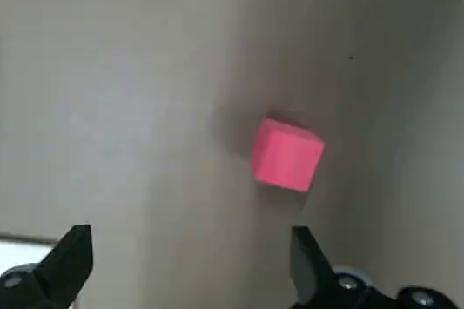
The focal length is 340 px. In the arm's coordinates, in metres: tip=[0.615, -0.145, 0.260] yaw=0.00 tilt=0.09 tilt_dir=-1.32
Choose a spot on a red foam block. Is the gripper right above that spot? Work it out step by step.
Red foam block: pixel (286, 155)
Going straight down, the gripper lands at: (203, 117)
Error right in the image ≈ 0.089 m
Error up in the image ≈ -0.028 m
Image right, in the arm's axes = (cos(yaw), sin(yaw)) = (cos(0.00), sin(0.00)) = (1.000, 0.000)
Image up, in the arm's axes = (-sin(yaw), cos(yaw)) = (0.000, 1.000)
Move = error right × image right + error up × image up = 0.089 × (1.000, 0.000) + (-0.028) × (0.000, 1.000) = (0.089, -0.028) m
Goal = tip + move = (0.615, -0.145) + (0.089, -0.028) = (0.704, -0.173) m
Length of the move = √(0.089² + (-0.028)²) = 0.093 m
Lined up (within 0.02 m)? 0.093 ≥ 0.02, so no
